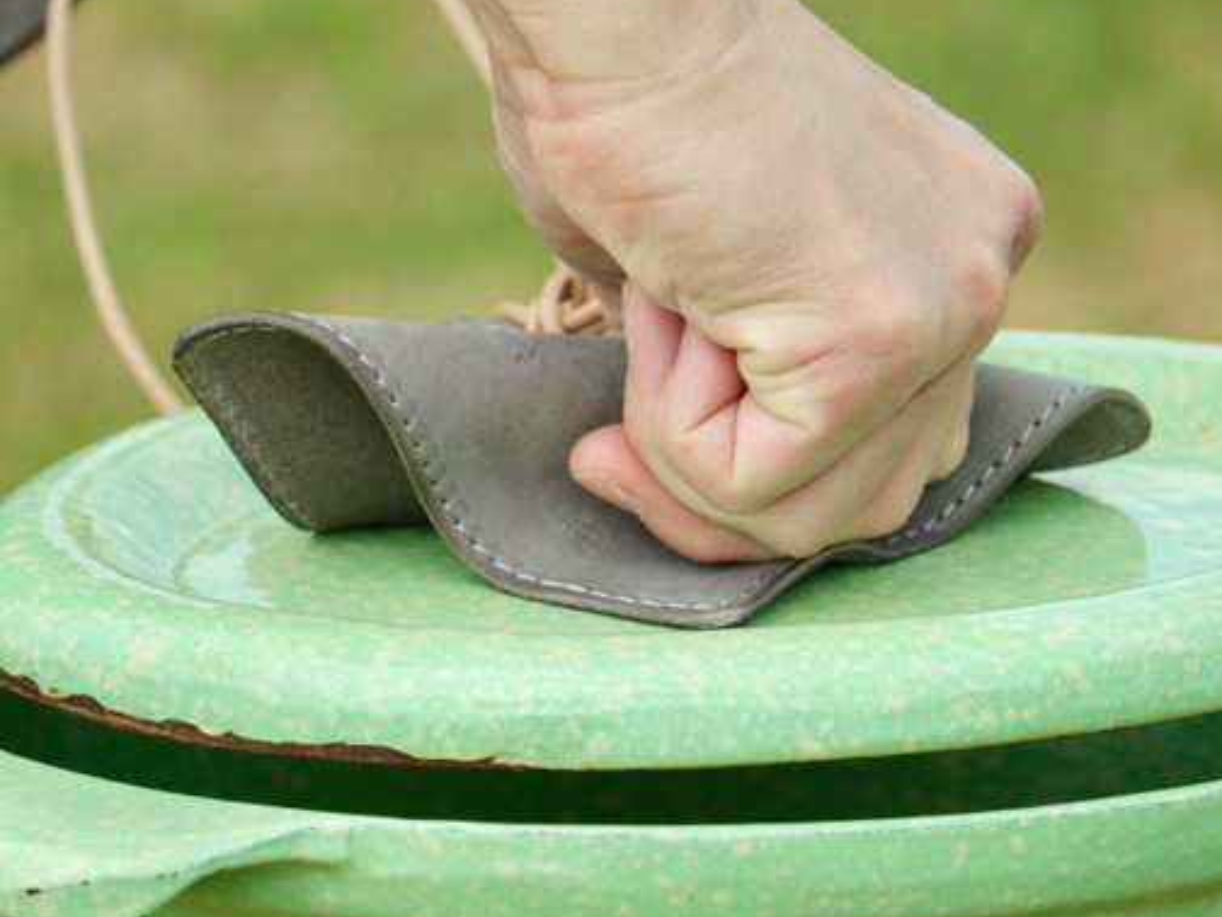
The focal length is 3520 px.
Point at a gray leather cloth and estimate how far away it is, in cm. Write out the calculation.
Position in the image: (524, 430)
Endpoints: (212, 416), (1135, 445)
Size in pixels = √((1135 − 212)² + (445 − 416)²) = 923 px
True size ≈ 19.5 cm
Distance from the camera = focal length × true size ÷ size in pixels = 3520 × 19.5 ÷ 923 = 74.4 cm
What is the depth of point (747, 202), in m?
0.670
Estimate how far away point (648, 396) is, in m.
0.719
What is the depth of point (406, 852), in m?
0.635
